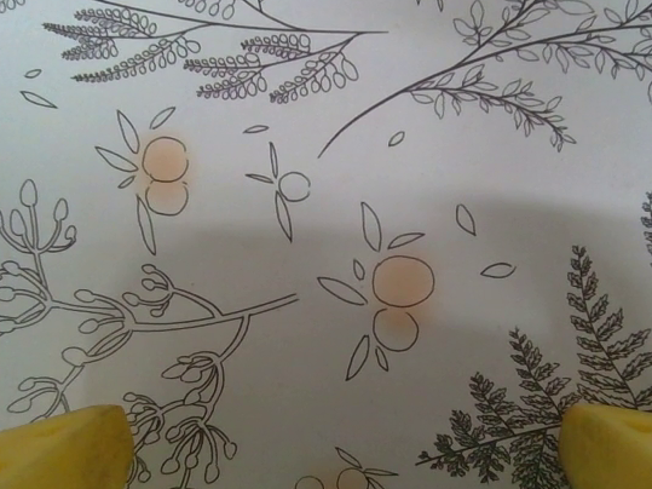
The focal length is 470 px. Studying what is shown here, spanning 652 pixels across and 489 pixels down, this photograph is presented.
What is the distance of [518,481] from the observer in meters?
0.09

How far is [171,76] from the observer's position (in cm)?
10.6

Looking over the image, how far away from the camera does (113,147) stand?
4.23 inches

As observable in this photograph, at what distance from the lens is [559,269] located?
0.305 ft

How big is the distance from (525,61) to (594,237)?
0.04 meters

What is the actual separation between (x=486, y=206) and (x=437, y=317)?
0.082ft

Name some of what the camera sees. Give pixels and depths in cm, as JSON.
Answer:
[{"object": "flowered bench", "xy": [326, 80], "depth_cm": 10.1}]

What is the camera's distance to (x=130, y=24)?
0.11 m

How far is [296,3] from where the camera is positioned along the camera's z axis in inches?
4.05

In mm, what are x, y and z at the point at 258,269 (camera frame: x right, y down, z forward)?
(-14, 5, 102)

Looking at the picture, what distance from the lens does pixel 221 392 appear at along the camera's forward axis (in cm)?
10.2

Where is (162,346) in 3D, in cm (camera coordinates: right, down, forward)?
(-3.5, 2.2, 10.4)

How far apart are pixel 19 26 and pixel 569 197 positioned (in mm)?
128

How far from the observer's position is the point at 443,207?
9.7cm
